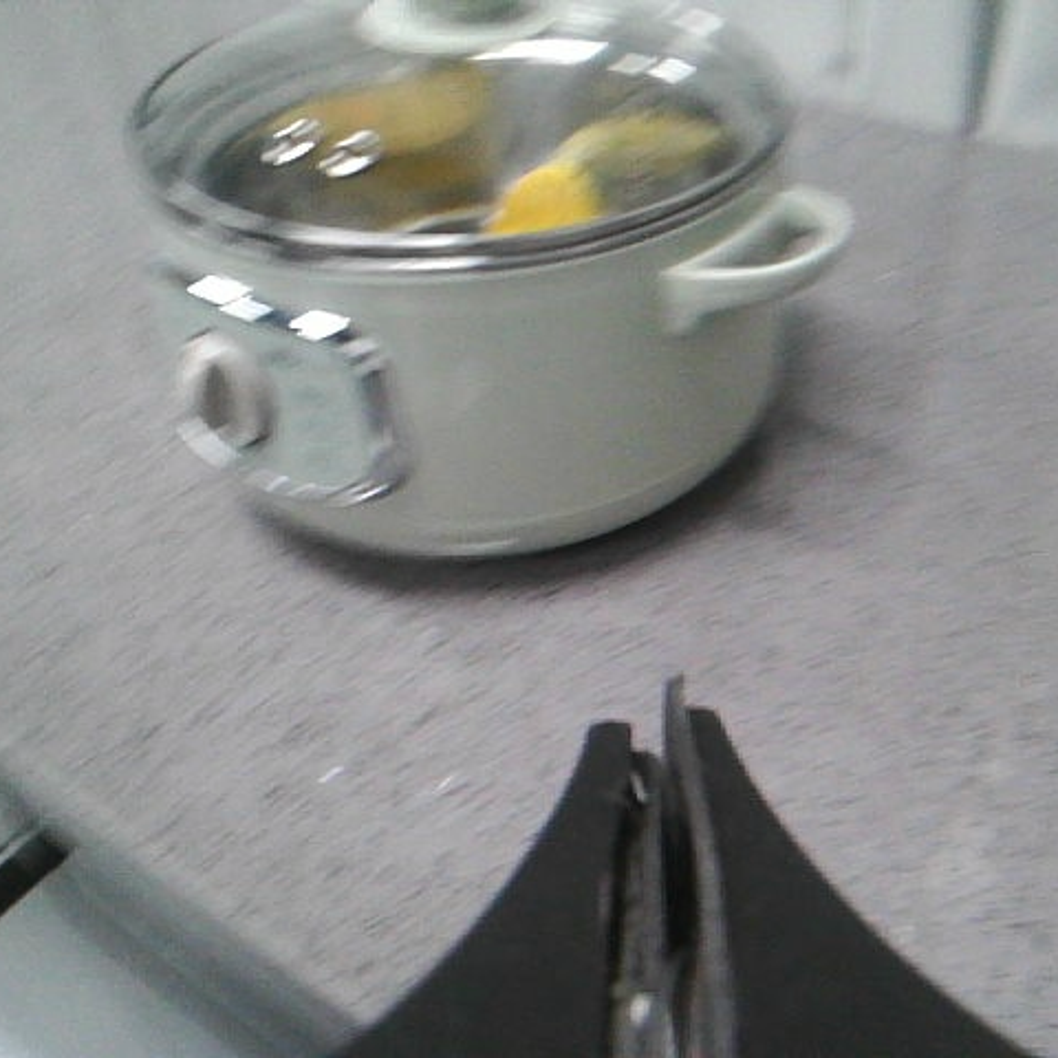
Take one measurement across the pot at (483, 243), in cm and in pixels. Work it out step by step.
True size ≈ 22.0 cm
Opposite edges: (157, 277), (814, 277)
Size in the image = 814 − 157 = 657 px
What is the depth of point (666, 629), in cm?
39.5
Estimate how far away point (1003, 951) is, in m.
0.301
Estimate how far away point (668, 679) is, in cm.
37.1
